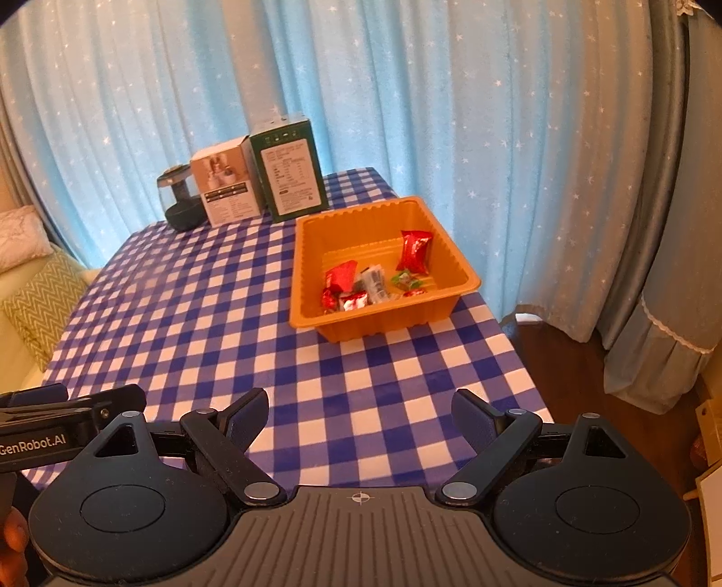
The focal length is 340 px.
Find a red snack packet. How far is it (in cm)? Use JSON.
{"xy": [417, 241], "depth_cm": 46.7}
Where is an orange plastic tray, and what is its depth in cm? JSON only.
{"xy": [364, 233], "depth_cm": 56.2}
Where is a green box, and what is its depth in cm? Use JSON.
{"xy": [282, 157], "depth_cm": 61.1}
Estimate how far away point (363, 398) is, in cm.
34.6
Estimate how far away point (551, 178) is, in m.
0.899
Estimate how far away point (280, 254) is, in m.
0.595
